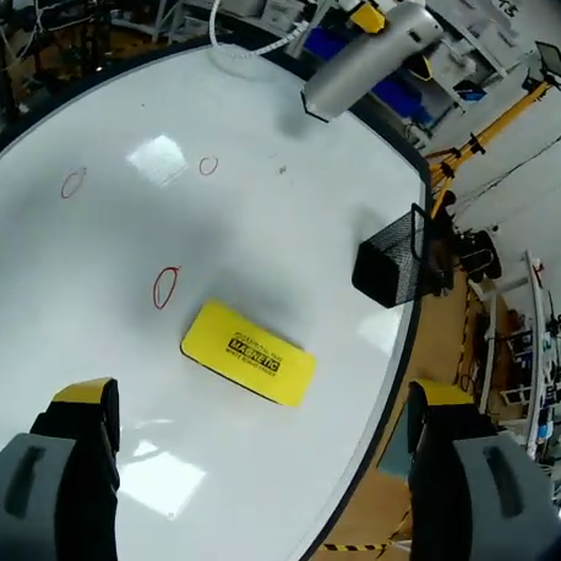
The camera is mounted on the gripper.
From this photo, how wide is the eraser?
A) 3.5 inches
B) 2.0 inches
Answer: B) 2.0 inches
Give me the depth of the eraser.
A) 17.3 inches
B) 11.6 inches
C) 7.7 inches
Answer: C) 7.7 inches
